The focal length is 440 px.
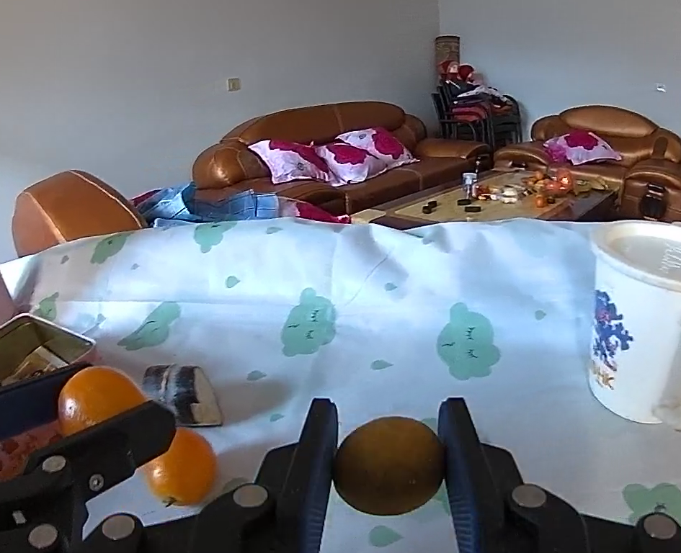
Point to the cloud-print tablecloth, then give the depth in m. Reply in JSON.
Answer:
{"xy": [452, 263], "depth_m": 0.333}

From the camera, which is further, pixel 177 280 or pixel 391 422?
pixel 177 280

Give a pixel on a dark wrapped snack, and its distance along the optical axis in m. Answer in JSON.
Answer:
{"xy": [185, 389], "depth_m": 0.240}

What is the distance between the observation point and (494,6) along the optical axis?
3638 mm

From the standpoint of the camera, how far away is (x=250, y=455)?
227 millimetres

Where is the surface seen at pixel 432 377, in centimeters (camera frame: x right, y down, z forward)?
(5.8, 6.5, 27.4)

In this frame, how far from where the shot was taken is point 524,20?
3497 mm

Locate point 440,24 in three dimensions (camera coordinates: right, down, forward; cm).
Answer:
(100.5, -273.1, 410.4)

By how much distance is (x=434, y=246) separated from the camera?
1.139 feet

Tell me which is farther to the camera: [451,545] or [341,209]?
[341,209]

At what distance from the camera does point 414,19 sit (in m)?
3.841

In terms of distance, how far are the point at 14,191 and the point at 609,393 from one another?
8.808 ft

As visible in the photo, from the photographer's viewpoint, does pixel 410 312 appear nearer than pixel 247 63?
Yes

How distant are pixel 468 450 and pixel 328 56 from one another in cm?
367.0

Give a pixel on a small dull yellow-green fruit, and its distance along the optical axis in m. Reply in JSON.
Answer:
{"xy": [390, 466], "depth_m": 0.098}

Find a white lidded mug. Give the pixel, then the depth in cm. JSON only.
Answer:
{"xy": [661, 327], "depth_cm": 17.5}

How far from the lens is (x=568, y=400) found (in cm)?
23.4

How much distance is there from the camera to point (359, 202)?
8.018 ft

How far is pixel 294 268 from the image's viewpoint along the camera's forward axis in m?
0.372

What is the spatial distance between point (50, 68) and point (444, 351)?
8.795ft

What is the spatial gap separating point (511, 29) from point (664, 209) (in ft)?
7.849
